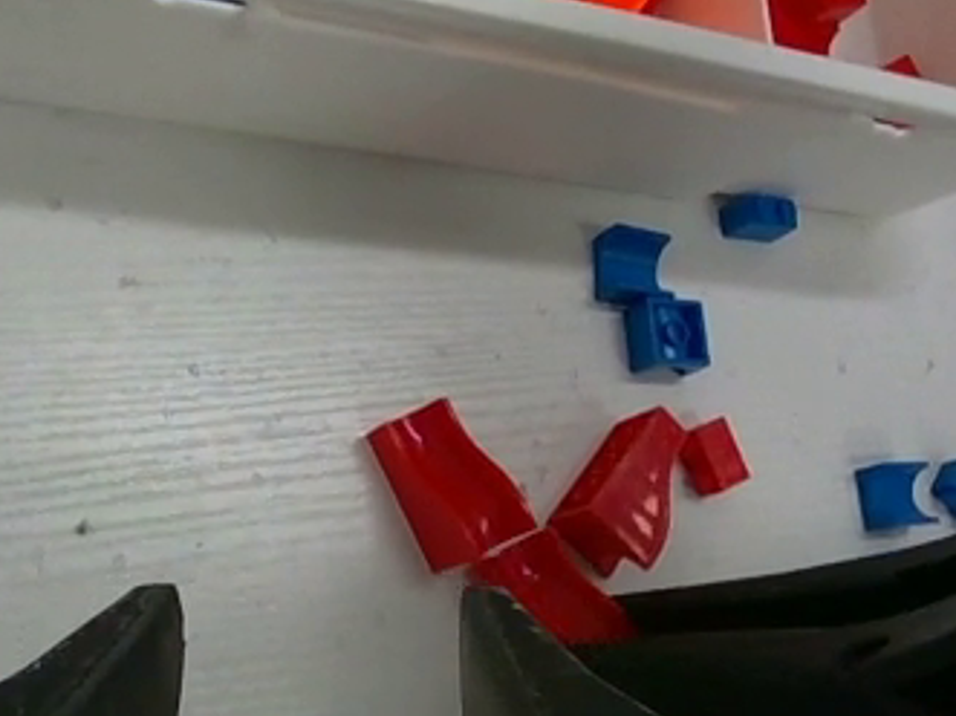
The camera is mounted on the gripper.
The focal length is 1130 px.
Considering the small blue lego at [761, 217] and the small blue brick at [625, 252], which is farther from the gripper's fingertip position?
The small blue lego
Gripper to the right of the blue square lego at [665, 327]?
Nope
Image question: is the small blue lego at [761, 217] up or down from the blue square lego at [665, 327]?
Up
